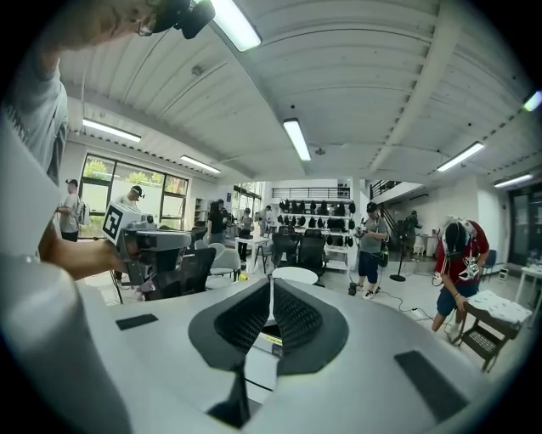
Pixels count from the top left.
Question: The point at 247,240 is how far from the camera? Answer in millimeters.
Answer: around 2806 mm

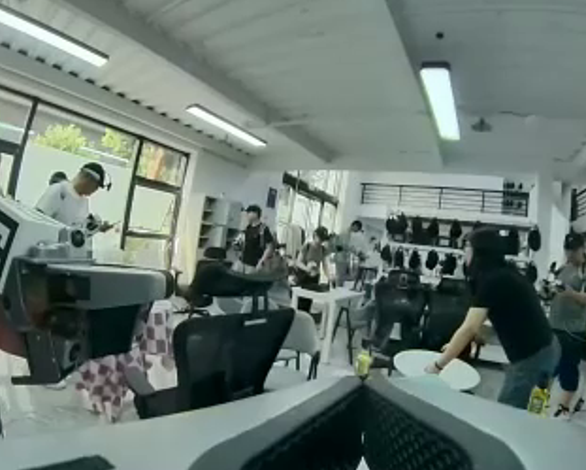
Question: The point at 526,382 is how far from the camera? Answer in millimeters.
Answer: around 995 mm

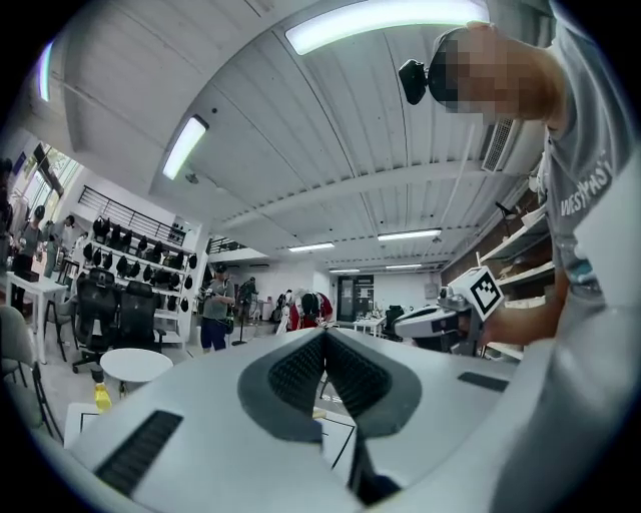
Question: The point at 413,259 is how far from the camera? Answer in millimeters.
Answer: around 4764 mm

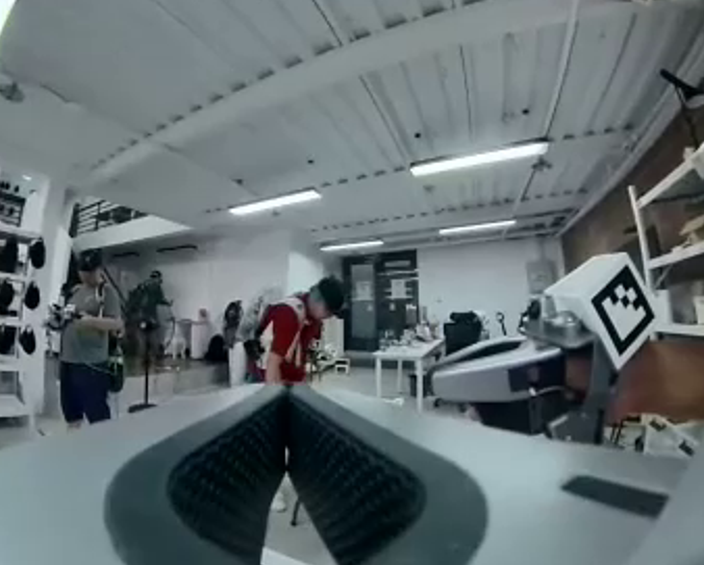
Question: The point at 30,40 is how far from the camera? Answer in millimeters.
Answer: around 968 mm

